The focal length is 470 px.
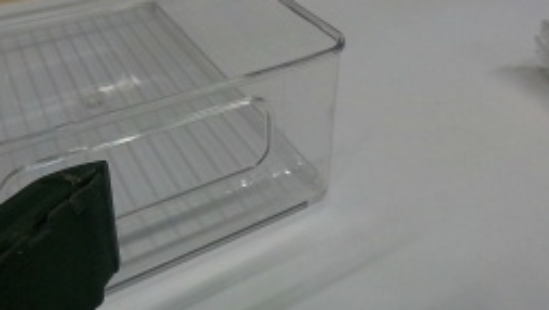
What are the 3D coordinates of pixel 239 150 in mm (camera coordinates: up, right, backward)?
(2, -17, -239)

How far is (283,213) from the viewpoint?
0.209 metres

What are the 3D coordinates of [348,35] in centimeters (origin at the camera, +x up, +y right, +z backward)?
(8.6, 5.3, -33.6)

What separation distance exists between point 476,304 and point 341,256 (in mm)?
54

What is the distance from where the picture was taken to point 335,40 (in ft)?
0.561

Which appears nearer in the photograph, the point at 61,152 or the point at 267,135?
the point at 61,152

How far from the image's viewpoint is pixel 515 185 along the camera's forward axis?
0.220m

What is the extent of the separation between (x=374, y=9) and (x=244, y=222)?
0.781 feet

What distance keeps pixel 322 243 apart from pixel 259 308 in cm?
3.9

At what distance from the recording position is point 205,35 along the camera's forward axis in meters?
0.304

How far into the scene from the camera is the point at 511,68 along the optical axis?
30.2 cm

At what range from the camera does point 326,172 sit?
0.675ft

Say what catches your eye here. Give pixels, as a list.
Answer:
- clear box [92,89]

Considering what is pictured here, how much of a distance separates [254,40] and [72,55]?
14.6 centimetres

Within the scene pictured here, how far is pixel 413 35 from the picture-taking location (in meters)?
0.337

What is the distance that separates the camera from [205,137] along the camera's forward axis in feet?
0.810

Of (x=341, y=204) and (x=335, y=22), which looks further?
(x=335, y=22)
